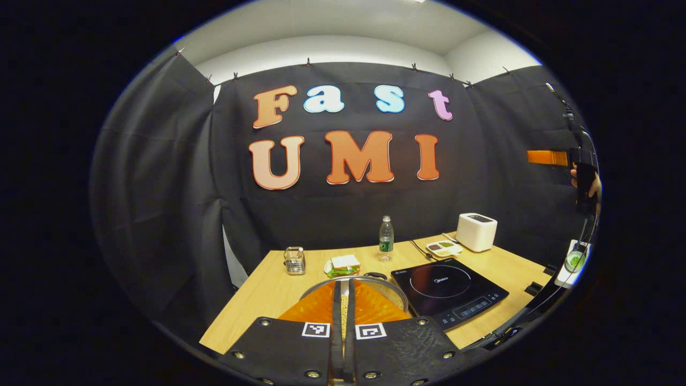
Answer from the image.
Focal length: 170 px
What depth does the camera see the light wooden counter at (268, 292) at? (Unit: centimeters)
43.7
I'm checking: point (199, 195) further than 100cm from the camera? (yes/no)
No.
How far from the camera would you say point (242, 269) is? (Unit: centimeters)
86.4
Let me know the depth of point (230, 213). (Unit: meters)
0.806
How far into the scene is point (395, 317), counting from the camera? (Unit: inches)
3.1
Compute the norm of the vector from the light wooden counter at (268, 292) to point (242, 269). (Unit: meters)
0.618
